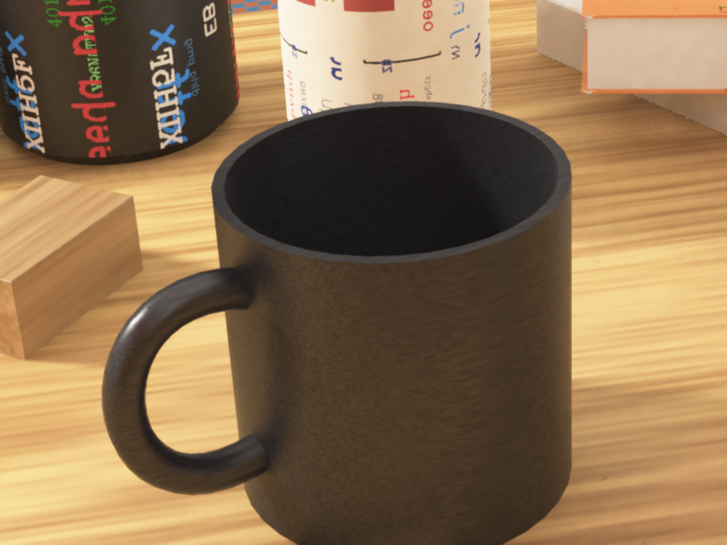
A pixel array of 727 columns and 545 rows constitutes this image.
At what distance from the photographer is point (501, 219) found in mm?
458

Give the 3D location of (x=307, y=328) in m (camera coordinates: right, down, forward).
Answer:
(-0.013, 0.012, 0.397)

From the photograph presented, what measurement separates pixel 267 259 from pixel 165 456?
0.179 ft

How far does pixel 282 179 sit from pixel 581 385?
0.337 ft

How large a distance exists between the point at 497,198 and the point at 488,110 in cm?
2.3

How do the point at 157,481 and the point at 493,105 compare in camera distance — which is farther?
the point at 493,105

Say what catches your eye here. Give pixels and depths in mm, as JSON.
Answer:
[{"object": "mug", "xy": [378, 344], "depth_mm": 394}]

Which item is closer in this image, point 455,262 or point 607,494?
point 455,262

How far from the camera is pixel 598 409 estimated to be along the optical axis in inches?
18.74

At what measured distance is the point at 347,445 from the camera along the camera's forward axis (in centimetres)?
40.9

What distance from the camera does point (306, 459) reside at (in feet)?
1.368

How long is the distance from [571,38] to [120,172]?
0.178 meters

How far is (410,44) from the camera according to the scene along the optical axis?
0.533m

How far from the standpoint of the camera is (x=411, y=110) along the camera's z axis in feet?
1.490

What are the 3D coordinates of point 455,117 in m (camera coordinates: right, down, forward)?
(0.023, -0.039, 0.452)

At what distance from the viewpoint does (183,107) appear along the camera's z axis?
2.029 ft

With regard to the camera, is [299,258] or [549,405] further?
[549,405]

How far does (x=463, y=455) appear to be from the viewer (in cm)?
41.1
